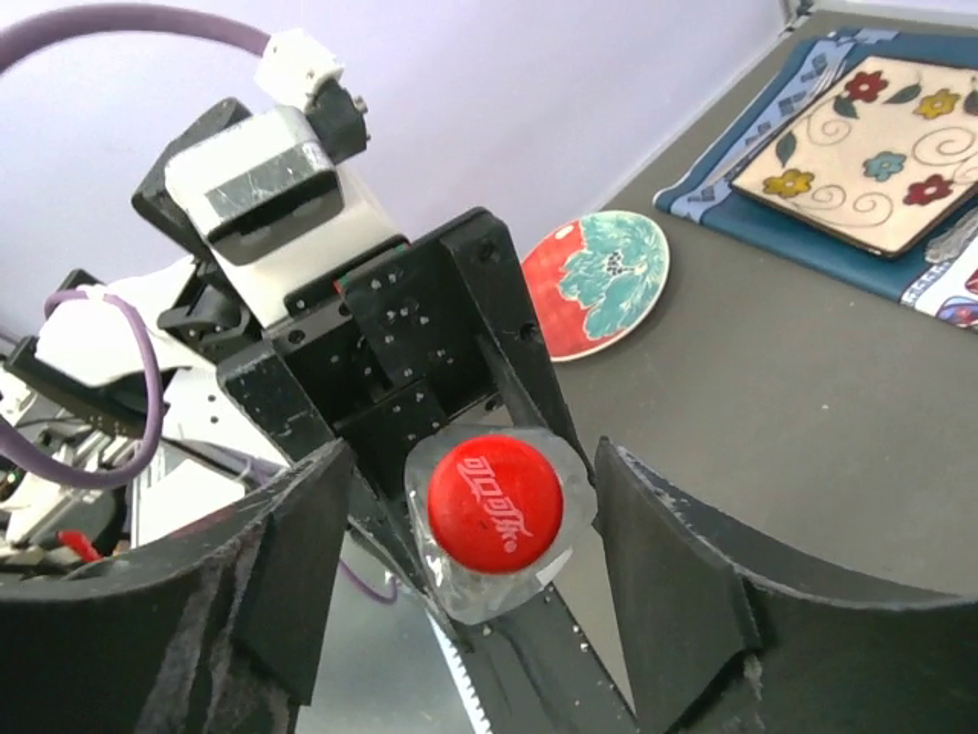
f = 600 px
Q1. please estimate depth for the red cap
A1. Approximately 12.2 cm

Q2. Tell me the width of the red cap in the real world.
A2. Approximately 2.8 cm

